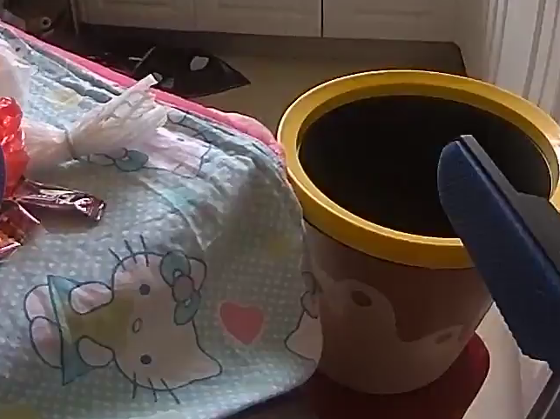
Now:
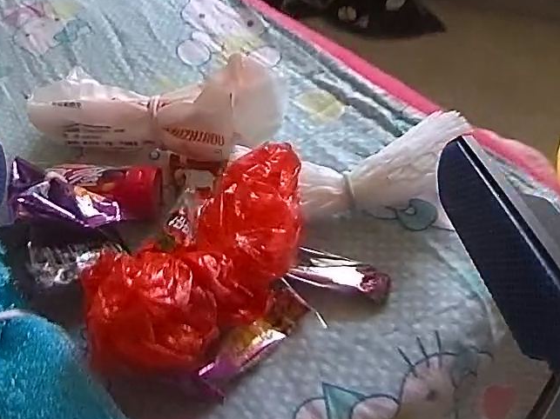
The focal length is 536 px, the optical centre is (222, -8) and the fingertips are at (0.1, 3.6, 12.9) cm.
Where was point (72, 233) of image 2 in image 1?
out of view
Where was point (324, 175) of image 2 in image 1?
[49, 129]
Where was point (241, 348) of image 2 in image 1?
out of view
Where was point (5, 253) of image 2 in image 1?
out of view
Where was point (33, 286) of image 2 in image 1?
out of view
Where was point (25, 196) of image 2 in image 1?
out of view
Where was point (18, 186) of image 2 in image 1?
out of view
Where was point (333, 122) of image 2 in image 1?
[72, 107]
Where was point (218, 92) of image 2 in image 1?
out of view
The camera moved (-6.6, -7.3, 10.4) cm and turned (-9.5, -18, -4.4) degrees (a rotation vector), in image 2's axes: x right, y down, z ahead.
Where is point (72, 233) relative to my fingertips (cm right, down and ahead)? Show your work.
In image 1: out of view, so can't triangulate
Depth by eye ~ 25.8 cm
Right of the camera ~ -8.0 cm
Down from the camera ~ 12.9 cm
Offset = (right, down, depth) - fingertips = (-8.0, 12.9, 25.8) - (0.1, 3.6, 12.9) = (-8.1, 9.3, 12.9) cm
Is that point where the fingertips would close? no
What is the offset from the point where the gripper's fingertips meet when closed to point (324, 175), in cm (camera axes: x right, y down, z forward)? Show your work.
In image 1: (49, 129)
Lens distortion: large, but it has little effect on this depth
With the camera's turn undone = (49, 129) rotated by (9.5, 18, 4.4) degrees = (219, 26)
Disparity in y = 26 - 175 = -149 px
Pixels from centre = 26 - (-8) = 34 px
Depth = (focal length * move down - pixels from centre * move ahead) / disparity = (536 * (-7.3) - 34 * 10.4) / (-149) = (-3912.8 - 353.6) / (-149) = -4266.4 / (-149) = 28.6 cm
Right of the camera ~ 5.8 cm
Down from the camera ~ 10.3 cm
Offset = (right, down, depth) - fingertips = (5.8, 10.3, 28.6) - (0.1, 3.6, 12.9) = (5.7, 6.7, 15.7) cm
Is that point where the fingertips would close? no
